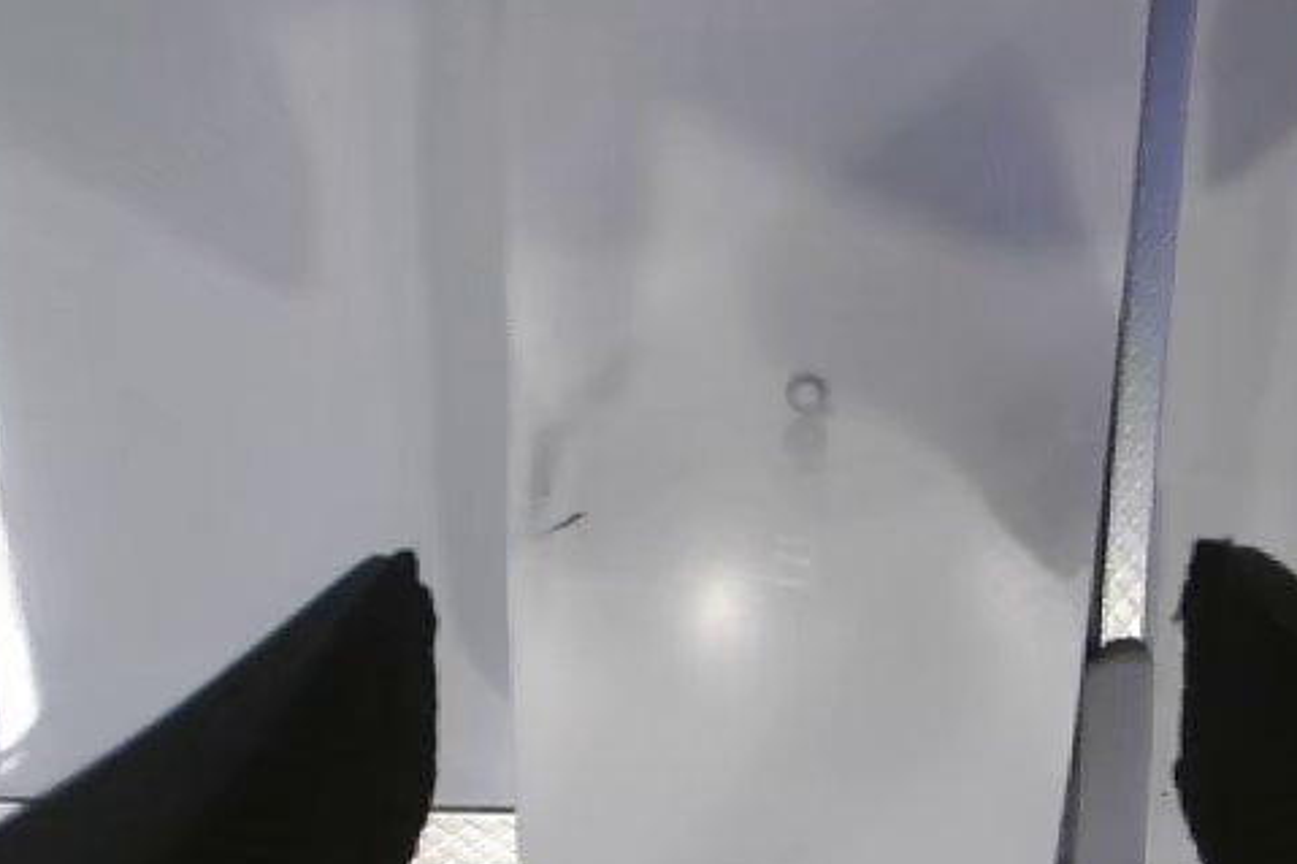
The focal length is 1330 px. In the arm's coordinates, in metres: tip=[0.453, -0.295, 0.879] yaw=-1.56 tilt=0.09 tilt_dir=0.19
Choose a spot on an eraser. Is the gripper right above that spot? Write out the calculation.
Eraser: at (824, 353)
Going straight down, the gripper lands at: (802, 553)
Gap right in the image ~ 0.002 m
Gap up in the image ~ 0.022 m
Image right, in the arm's axes = (cos(yaw), sin(yaw)) = (cos(-1.56), sin(-1.56)) = (0.011, -1.000)
Image up, in the arm's axes = (-sin(yaw), cos(yaw)) = (1.000, 0.011)
Move = gap right * image right + gap up * image up = 0.002 * (0.011, -1.000) + 0.022 * (1.000, 0.011) = (0.022, -0.002) m
New position = tip + move = (0.453, -0.295) + (0.022, -0.002) = (0.475, -0.297) m
Length of the move = sqrt(0.022**2 + (-0.002)**2) = 0.022 m
Lined up (within 0.02 m)? 0.022 >= 0.02, so no
